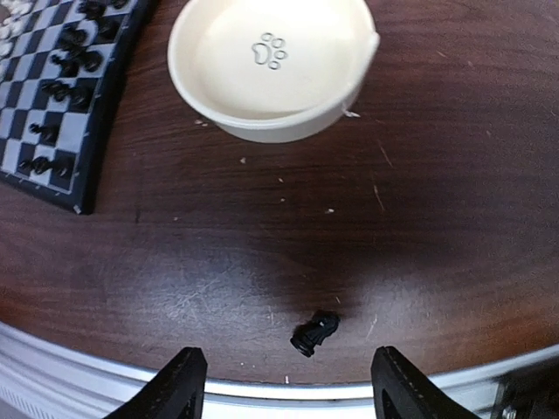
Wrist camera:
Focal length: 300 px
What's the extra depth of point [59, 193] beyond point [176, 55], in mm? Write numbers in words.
Thirty-one millimetres
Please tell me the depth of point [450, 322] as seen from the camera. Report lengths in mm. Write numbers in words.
One hundred sixty-eight millimetres
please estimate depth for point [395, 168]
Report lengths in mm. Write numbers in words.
One hundred seventy-seven millimetres
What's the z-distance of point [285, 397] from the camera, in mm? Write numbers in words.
One hundred seventy-nine millimetres
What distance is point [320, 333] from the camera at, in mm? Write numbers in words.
One hundred seventy millimetres
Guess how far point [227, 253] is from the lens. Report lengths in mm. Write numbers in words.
One hundred eighty-nine millimetres
